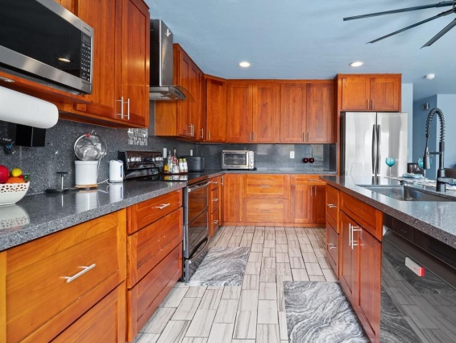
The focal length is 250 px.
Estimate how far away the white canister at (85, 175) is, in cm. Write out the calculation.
Edge pixels: (87, 160), (87, 187)
Real size ≈ 17.2 cm
Size in the image = 187 - 160 = 27 px
Distance = focal length * real size / size in the image = 250 * 17.2 / 27 = 159.3 cm
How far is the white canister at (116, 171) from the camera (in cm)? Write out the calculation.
Edge pixels: (116, 160), (116, 183)
Real size ≈ 17.7 cm
Size in the image = 183 - 160 = 23 px
Distance = focal length * real size / size in the image = 250 * 17.7 / 23 = 192.4 cm
